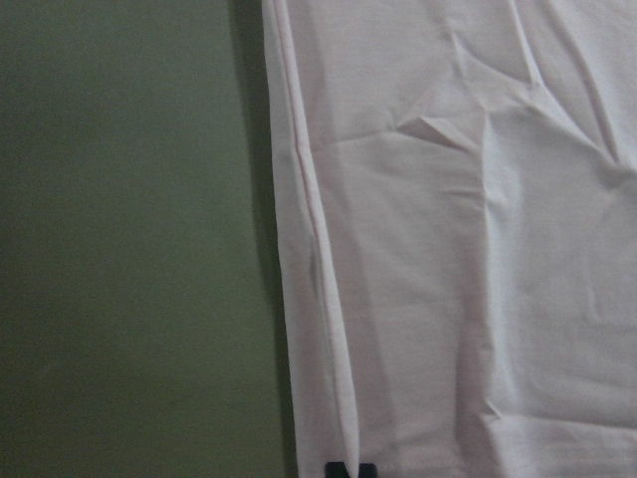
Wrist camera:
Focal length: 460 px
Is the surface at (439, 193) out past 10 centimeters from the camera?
Yes

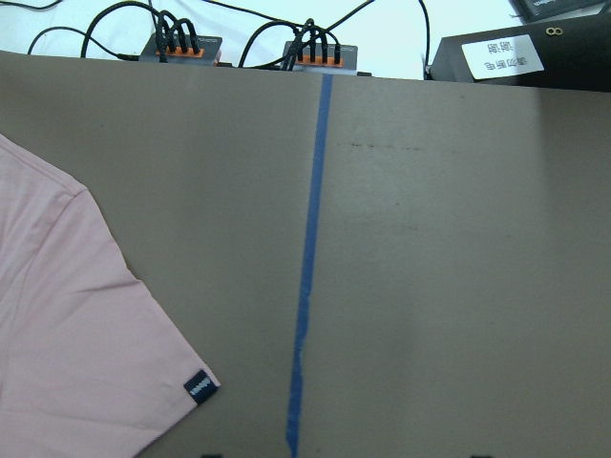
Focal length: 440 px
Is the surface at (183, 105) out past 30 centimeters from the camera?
Yes

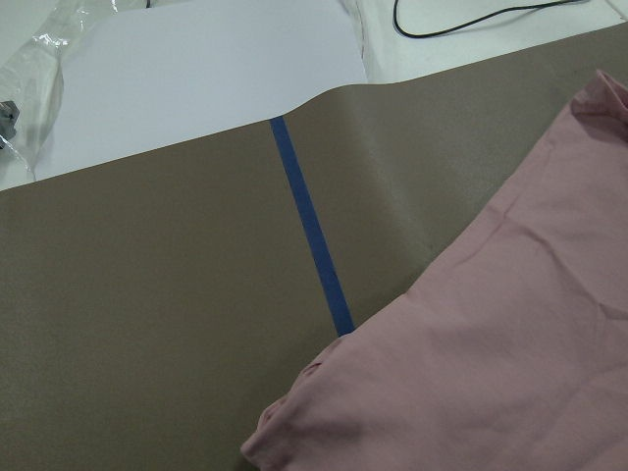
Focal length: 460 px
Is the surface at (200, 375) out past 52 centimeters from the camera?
No

